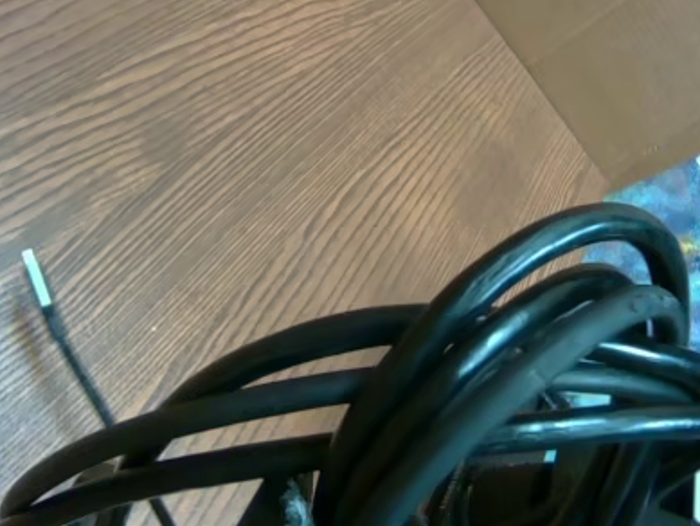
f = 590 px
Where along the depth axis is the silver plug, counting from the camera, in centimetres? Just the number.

31.2

